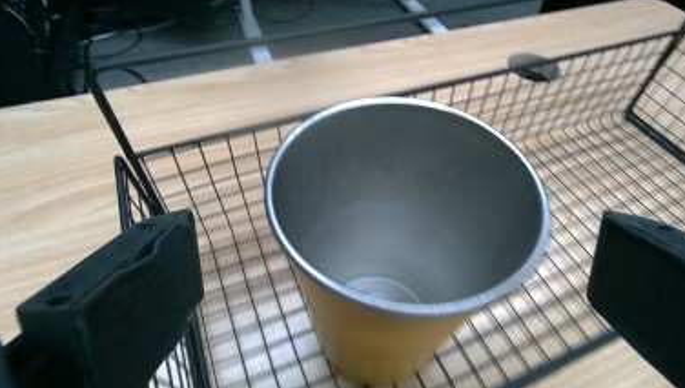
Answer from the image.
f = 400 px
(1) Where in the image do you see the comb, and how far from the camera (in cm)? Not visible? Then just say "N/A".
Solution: N/A
